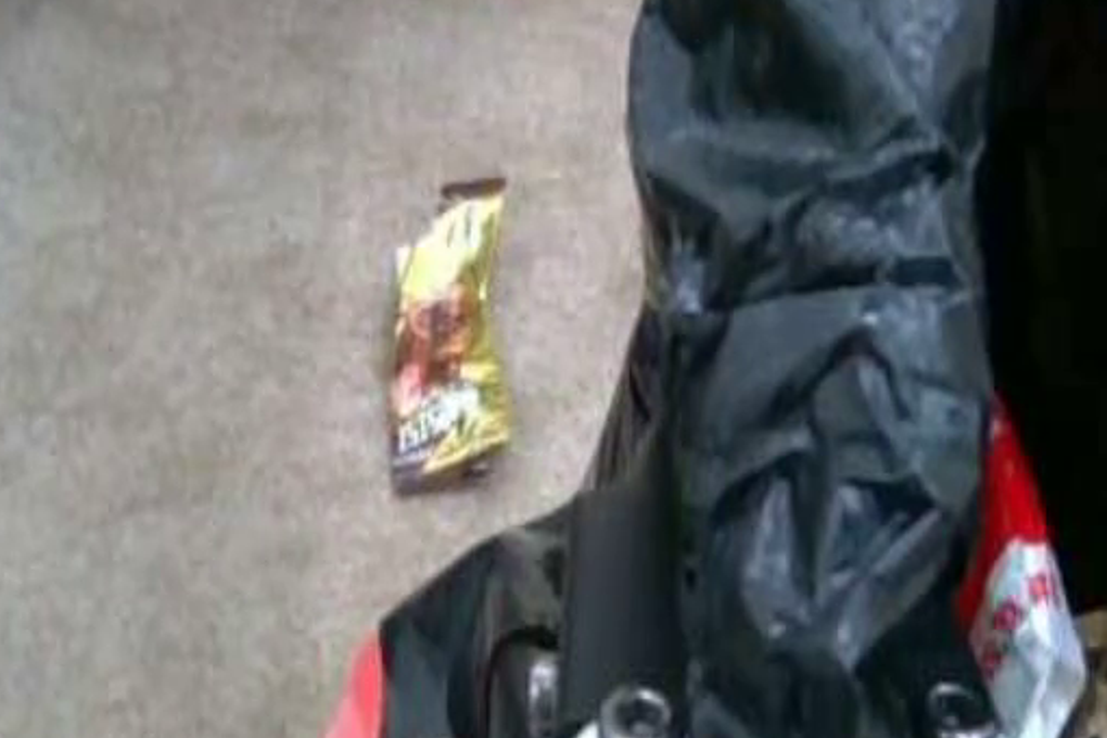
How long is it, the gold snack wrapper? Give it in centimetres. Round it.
18 centimeters
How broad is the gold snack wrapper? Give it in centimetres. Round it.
7 centimeters
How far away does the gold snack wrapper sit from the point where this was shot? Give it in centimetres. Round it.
68 centimeters
